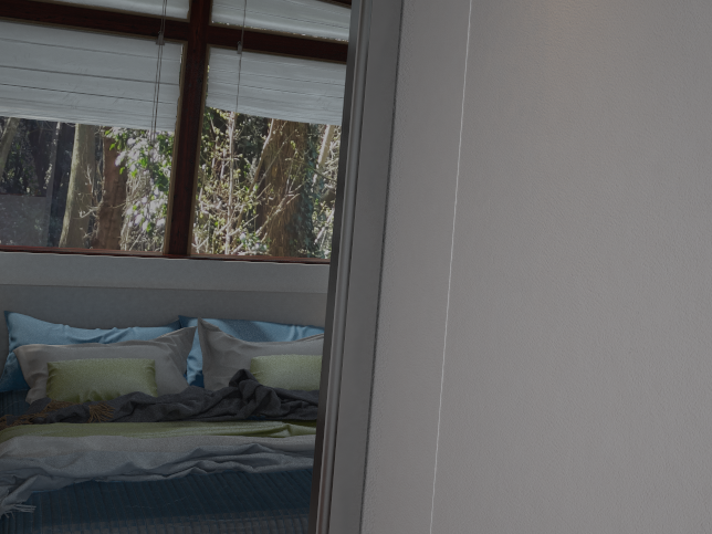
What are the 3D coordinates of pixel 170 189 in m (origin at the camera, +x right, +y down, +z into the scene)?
(-1.02, -0.43, 5.43)

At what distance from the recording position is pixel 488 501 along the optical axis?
43.4 inches

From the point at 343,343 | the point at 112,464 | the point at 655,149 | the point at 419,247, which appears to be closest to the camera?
the point at 655,149

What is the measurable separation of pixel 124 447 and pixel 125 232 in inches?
75.1

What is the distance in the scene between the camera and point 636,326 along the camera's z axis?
0.85 metres

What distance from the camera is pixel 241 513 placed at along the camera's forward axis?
329 cm

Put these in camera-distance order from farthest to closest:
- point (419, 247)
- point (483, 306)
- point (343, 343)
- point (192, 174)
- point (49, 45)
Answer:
point (192, 174) > point (49, 45) > point (343, 343) > point (419, 247) > point (483, 306)

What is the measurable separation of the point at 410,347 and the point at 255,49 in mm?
4450

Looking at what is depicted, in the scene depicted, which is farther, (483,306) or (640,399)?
(483,306)

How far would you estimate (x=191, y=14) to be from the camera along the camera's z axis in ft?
17.6

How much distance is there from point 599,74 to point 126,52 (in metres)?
4.69

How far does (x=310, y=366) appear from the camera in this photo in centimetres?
485

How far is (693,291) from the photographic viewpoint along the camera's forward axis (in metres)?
0.78

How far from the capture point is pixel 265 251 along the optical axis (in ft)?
18.6

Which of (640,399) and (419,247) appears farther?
(419,247)

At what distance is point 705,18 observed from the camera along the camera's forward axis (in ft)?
2.50

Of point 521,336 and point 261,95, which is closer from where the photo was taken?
point 521,336

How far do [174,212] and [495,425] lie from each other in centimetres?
455

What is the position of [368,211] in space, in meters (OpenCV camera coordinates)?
(0.02, -0.08, 1.41)

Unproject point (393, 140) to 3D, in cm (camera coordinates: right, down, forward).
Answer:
(5, -19, 141)

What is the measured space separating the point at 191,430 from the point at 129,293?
59.0 inches

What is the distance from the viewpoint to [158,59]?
531 cm

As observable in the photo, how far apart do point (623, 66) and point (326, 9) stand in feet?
16.2
